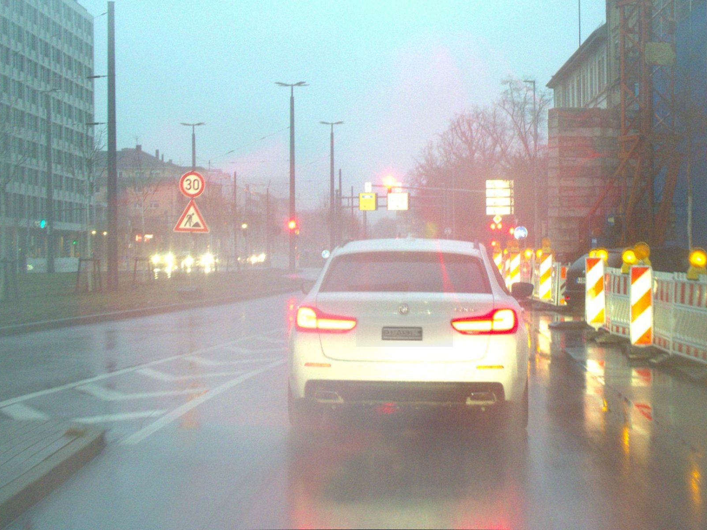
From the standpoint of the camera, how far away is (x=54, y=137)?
109ft

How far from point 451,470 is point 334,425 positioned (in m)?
0.86

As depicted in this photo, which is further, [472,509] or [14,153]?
[14,153]

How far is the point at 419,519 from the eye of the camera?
33.7 feet

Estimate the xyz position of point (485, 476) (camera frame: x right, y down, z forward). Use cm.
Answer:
(90, 143, 1032)

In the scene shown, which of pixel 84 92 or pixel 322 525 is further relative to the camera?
pixel 84 92

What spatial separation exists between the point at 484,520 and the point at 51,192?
80.9 ft

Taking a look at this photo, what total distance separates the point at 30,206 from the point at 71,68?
10.3ft

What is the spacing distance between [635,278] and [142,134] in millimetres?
14021

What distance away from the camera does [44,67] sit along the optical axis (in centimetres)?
3313

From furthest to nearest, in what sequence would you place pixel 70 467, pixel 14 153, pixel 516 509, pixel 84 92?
1. pixel 14 153
2. pixel 84 92
3. pixel 516 509
4. pixel 70 467

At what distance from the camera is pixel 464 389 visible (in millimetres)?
10329

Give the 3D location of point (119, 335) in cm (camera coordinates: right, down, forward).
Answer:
(-520, 157, 3375)

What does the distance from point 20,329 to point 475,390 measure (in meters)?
13.2

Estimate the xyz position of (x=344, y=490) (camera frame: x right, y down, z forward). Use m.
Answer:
(-0.06, 1.53, 10.36)

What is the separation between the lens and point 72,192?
3354 centimetres

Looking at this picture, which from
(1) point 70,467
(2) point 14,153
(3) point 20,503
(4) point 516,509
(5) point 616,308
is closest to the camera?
(3) point 20,503

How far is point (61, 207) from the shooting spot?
3355 centimetres

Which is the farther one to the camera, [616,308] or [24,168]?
[24,168]

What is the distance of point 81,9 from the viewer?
33111 millimetres

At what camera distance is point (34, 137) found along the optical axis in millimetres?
33219

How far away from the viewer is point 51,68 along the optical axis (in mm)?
33192

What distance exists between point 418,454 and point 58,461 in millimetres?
2556
